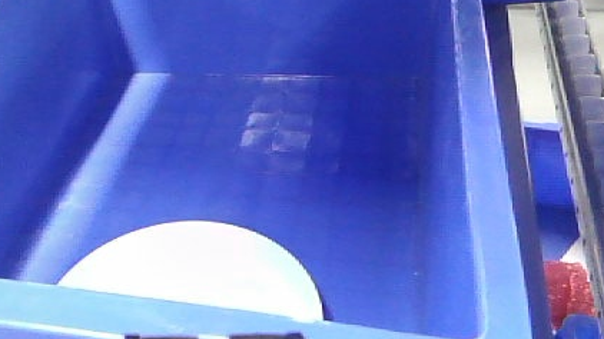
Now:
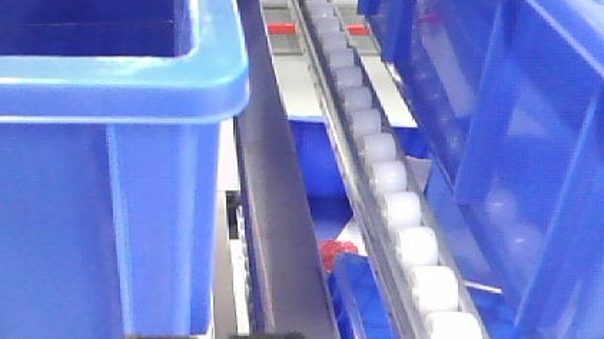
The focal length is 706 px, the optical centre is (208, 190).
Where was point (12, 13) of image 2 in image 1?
[263, 64]
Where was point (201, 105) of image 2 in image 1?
out of view
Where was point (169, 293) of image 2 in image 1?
out of view
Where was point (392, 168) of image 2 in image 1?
out of view
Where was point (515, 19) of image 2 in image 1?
out of view
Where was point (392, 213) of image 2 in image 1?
out of view
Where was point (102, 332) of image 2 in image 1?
out of view
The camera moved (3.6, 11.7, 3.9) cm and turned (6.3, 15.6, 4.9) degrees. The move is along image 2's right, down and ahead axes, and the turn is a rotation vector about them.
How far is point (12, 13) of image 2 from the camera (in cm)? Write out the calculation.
In image 1: (263, 64)
Lens distortion: small
Corrected for the turn = (263, 64) rotated by (-6.3, -15.6, -4.9) degrees = (62, 146)
Disparity in y = 146 − 13 = 133 px
Pixels from centre = 146 − 190 = -44 px
Depth = (focal length × move down − pixels from centre × move ahead) ÷ disparity = (706 × 11.7 − (-44) × 3.9) ÷ 133 = (8260.2 − (-171.6)) ÷ 133 = 8431.8 ÷ 133 = 63.4 cm
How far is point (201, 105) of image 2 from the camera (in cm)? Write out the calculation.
In image 1: out of view, so can't triangulate
Estimated depth ≈ 21.2 cm
